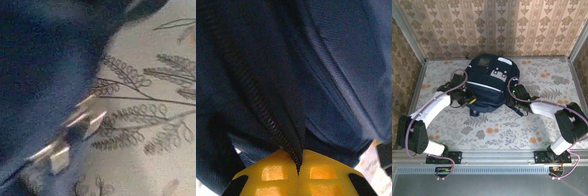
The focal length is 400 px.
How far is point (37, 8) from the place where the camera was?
4.60 inches

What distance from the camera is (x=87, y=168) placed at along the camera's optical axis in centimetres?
13.7

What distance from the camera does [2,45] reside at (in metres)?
0.118

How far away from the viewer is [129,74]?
14.0cm

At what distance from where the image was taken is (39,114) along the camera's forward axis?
117 mm

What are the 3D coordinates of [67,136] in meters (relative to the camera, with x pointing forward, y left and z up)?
(0.137, 0.011, -0.014)

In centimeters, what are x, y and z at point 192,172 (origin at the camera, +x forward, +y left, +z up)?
(13.1, -3.0, -2.4)

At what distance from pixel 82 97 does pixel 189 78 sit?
1.48 inches

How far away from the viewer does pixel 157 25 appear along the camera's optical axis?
0.464ft

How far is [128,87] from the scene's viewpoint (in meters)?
0.140

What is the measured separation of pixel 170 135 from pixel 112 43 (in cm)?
3.8

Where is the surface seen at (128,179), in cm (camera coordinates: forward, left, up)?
(13.4, -1.0, -2.7)

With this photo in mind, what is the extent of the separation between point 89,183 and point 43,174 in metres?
0.017

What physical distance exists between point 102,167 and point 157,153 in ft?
0.062

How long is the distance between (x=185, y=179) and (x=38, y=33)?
66 mm

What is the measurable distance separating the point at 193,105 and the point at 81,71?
0.041 meters

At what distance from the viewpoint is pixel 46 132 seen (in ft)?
0.398

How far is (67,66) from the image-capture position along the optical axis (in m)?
0.118
